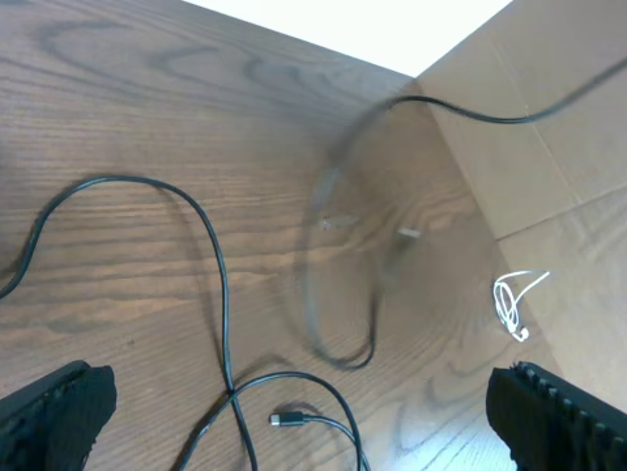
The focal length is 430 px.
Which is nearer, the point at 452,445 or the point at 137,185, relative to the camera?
the point at 137,185

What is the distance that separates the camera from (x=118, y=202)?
340mm

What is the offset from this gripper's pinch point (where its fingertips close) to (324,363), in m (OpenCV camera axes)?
(0.014, 0.094, 0.330)

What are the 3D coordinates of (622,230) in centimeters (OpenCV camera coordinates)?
(56.2, -0.8, 77.5)

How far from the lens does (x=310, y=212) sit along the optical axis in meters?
0.509

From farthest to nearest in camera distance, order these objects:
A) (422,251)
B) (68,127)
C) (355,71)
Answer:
(355,71)
(422,251)
(68,127)

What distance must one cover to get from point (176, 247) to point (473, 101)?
0.776 m

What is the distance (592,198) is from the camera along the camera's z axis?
2.615 ft

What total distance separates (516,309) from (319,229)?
1.753 ft

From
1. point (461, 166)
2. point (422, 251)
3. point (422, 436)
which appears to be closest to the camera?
point (422, 436)

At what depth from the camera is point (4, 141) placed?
0.296 meters

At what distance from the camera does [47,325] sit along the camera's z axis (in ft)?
0.883

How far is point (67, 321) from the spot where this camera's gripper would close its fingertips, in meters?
0.245

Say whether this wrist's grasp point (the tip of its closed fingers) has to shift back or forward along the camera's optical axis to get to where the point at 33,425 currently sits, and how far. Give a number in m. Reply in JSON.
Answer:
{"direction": "back", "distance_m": 0.028}

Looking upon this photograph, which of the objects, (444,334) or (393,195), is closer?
(444,334)

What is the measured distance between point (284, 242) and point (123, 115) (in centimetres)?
19.8

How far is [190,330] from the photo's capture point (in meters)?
0.338

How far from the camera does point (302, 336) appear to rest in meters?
0.419

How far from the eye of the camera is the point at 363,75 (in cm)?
78.9

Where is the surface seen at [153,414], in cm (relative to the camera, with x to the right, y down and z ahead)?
(-11.2, 12.5, 29.3)

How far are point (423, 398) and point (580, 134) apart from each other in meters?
0.601

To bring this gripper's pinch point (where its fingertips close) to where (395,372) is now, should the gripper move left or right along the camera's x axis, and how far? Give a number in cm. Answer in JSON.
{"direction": "right", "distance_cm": 9.8}

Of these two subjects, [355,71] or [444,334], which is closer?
[444,334]

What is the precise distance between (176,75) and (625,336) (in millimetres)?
881

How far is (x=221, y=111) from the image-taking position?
0.472 metres

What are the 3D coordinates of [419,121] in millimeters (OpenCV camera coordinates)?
(225, -242, 902)

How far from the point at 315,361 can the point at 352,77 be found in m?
0.527
